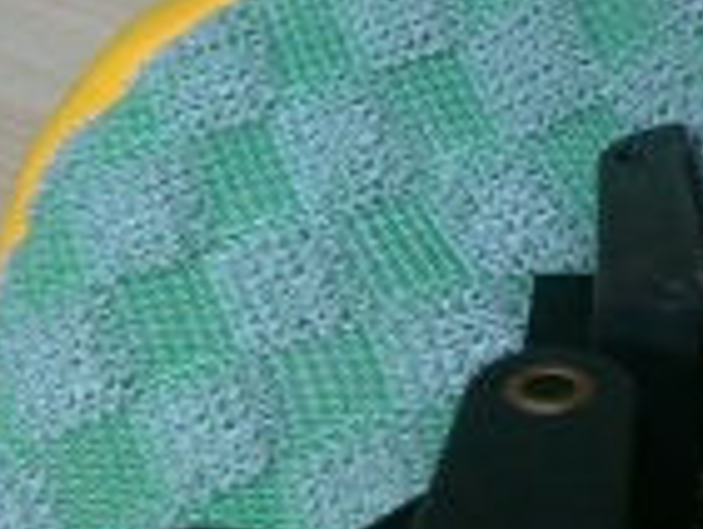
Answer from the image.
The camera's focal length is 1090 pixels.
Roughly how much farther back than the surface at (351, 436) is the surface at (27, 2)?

Looks like 7.0 centimetres.

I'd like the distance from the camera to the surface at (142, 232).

Roughly 11.5 centimetres.

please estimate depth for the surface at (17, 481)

It's 11.0 centimetres away.

